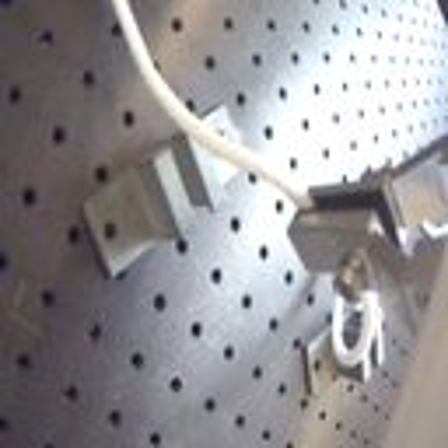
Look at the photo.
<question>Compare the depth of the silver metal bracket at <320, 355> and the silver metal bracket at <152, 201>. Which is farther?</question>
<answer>the silver metal bracket at <320, 355></answer>
